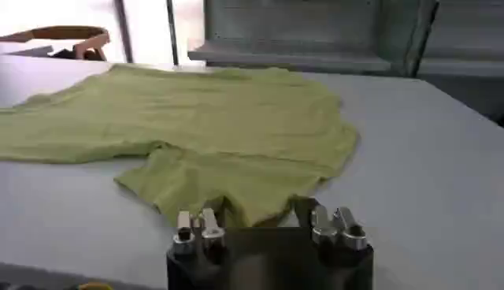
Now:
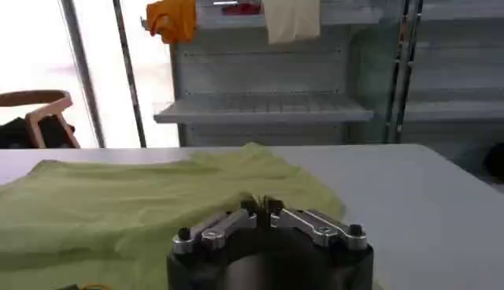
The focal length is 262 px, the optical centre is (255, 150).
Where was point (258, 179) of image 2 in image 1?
[280, 85]
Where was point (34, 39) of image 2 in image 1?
out of view
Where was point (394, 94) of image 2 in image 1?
[413, 44]
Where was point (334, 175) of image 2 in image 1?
[339, 88]
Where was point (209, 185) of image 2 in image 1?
[241, 85]
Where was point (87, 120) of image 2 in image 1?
[122, 59]
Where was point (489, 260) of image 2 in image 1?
[434, 130]
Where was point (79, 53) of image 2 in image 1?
out of view
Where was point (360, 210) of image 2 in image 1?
[354, 104]
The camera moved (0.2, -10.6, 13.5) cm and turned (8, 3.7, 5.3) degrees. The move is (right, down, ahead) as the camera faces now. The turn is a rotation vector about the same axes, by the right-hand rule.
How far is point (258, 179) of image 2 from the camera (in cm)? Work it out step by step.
Match in image 1: (280, 85)
Lens distortion: small
Without the rotation = (280, 85) rotated by (-8, -3.7, -5.3) degrees = (258, 122)
Shift in y = 122 - 179 = -57 px
Pixels from centre = 122 - 150 = -28 px
Depth = (focal length · move down - pixels from centre · move ahead) / shift = (262 · (-10.6) - (-28) · 13.5) / (-57) = (-2777.2 - (-378)) / (-57) = -2399.2 / (-57) = 42.1 cm
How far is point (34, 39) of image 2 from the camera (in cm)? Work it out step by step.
Match in image 1: out of view, so can't triangulate
Depth ≈ 165.3 cm
